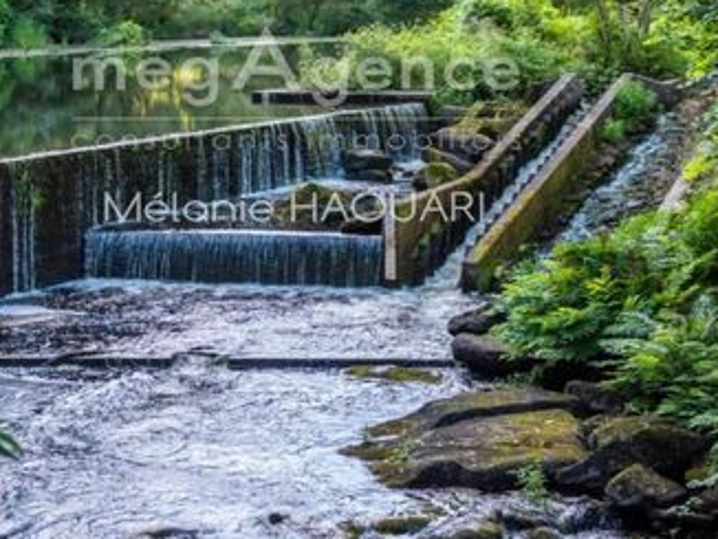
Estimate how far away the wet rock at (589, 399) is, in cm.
791.4
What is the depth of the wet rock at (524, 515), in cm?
632.8
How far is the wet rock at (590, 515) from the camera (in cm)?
628.3
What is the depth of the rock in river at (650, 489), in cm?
629.5
